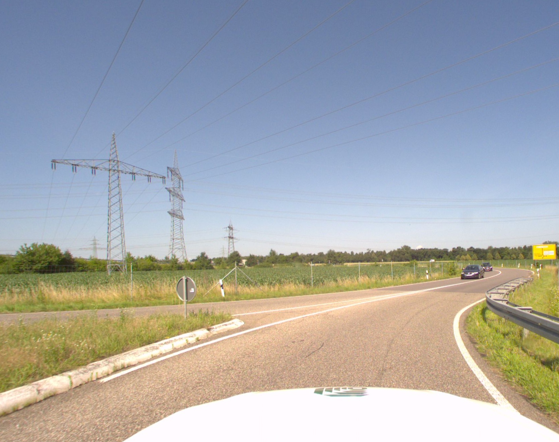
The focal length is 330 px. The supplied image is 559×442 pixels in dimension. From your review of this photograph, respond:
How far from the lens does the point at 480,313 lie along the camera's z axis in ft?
28.0

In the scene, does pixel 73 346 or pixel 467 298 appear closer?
pixel 73 346

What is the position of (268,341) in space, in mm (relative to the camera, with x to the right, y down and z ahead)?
(-191, 2432, 6564)

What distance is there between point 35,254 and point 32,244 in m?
3.67

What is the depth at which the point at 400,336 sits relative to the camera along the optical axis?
252 inches

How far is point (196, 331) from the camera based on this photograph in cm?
728

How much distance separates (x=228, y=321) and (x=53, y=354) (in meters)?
3.93

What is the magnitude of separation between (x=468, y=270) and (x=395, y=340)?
29.3 meters

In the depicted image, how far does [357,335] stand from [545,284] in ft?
69.9

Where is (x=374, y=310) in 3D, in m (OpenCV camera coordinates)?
(3.35, 3.05, 10.67)

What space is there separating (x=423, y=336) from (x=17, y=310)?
49.9 feet

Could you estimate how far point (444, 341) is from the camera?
5938mm

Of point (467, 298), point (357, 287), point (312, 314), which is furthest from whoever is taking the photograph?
point (357, 287)

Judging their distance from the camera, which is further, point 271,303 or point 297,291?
point 297,291

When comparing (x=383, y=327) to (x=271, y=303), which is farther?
(x=271, y=303)

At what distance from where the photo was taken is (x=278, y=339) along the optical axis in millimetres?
6690

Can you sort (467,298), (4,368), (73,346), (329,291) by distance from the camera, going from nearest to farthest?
1. (4,368)
2. (73,346)
3. (467,298)
4. (329,291)

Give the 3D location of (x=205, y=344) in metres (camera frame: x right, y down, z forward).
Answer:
(-1.39, 2.39, 6.43)

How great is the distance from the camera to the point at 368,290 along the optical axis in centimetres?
1984

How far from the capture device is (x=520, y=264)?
59307 millimetres

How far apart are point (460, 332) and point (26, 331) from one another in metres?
8.51

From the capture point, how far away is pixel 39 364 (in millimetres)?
4645

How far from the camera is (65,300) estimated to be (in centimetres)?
1568
